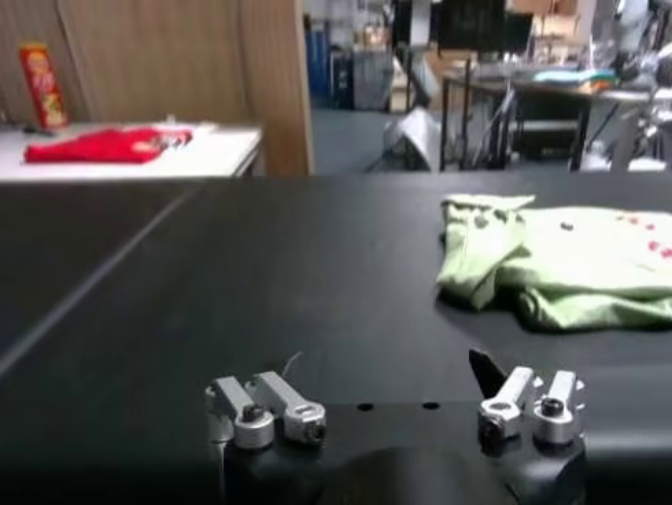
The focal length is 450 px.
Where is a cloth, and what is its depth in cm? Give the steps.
Pixel: (110, 146)
Endpoints: (29, 145), (170, 145)
Size in pixels = 170 - 29 = 141 px
Actual size ~ 27.4 cm
Distance = focal length * actual size / size in pixels = 450 * 27.4 / 141 = 87.4 cm
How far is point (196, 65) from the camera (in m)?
1.43
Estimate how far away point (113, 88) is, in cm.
138.5
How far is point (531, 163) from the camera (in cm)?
379.3
